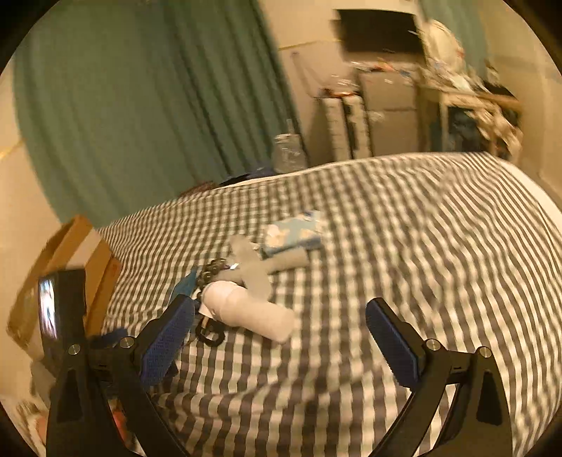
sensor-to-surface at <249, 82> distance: 1507 mm.
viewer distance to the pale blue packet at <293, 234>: 261 mm.
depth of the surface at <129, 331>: 234 mm.
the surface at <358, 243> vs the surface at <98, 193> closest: The surface at <358, 243>.
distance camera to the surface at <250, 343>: 190 mm.
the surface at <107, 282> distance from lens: 301 mm.
